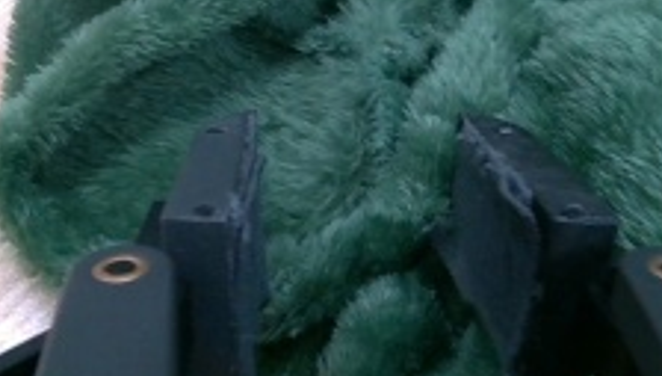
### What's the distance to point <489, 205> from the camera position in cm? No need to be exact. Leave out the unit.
9

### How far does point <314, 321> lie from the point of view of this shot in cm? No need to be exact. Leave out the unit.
10

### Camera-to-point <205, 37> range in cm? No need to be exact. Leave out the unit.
11

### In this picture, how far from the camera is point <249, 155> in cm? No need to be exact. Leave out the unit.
9

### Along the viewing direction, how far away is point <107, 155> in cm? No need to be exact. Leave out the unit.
10

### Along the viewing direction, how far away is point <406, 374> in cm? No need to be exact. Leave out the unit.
9

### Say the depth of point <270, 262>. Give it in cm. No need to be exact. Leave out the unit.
10

